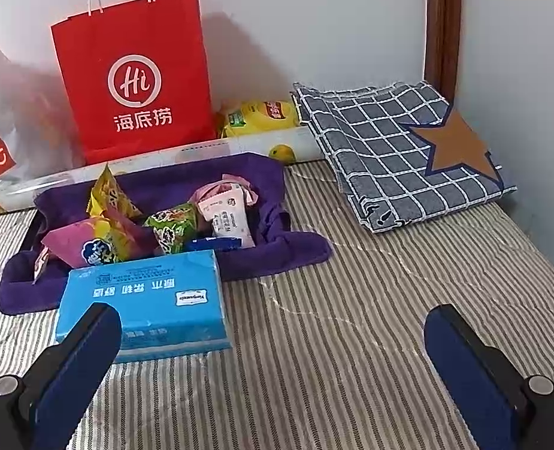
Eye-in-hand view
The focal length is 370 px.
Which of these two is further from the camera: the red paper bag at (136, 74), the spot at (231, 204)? red paper bag at (136, 74)
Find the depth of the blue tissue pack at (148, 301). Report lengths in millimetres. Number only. 302
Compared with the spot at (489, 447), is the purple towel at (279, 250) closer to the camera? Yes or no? No.
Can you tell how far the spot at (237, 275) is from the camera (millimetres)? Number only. 393
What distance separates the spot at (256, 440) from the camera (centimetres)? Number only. 25.9
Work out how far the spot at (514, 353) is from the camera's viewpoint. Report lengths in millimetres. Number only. 293
